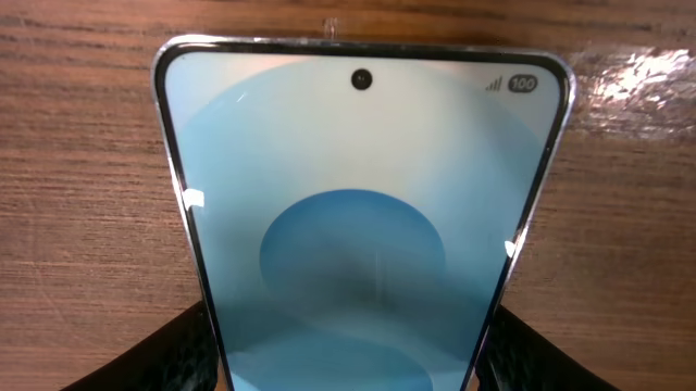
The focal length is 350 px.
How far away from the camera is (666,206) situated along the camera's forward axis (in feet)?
0.257

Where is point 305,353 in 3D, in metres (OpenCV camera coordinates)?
(-0.011, 0.041, 0.091)

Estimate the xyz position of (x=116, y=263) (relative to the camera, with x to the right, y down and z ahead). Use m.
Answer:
(-0.058, 0.017, 0.087)

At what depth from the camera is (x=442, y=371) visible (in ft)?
0.307

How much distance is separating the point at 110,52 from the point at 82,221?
4.1 cm

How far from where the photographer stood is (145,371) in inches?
2.53

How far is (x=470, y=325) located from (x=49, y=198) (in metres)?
0.101

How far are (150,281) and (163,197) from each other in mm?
27

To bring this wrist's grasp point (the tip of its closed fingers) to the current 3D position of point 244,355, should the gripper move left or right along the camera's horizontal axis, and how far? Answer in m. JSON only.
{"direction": "left", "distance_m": 0.026}

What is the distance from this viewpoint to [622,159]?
0.238 ft

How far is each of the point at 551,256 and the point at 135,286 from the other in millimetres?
105

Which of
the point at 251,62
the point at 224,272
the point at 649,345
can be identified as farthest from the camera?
the point at 649,345

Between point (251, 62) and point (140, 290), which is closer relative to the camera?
point (251, 62)

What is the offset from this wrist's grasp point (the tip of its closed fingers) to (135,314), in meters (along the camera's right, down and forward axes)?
(-0.058, -0.001, 0.001)

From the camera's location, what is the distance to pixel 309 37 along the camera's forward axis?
60 mm

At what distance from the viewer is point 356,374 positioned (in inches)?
3.73

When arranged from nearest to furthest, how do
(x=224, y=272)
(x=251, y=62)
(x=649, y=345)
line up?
(x=251, y=62) → (x=224, y=272) → (x=649, y=345)

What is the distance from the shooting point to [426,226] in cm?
7.1

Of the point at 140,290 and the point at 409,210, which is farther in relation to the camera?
the point at 140,290

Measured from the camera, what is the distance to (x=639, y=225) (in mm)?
81

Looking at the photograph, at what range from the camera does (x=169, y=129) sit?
6.2cm

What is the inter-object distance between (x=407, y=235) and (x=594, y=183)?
4.3 cm

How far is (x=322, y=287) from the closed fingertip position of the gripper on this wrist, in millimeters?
21

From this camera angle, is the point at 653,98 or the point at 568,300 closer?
the point at 653,98

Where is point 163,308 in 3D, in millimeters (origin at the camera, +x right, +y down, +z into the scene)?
(-50, 30, 95)

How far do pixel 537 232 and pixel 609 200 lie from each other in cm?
1.6
